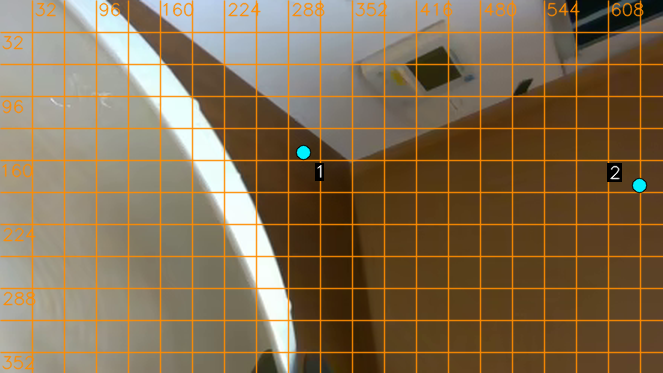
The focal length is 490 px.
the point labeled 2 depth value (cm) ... 65.5
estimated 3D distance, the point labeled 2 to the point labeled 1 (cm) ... 45.6
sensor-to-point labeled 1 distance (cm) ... 76.1
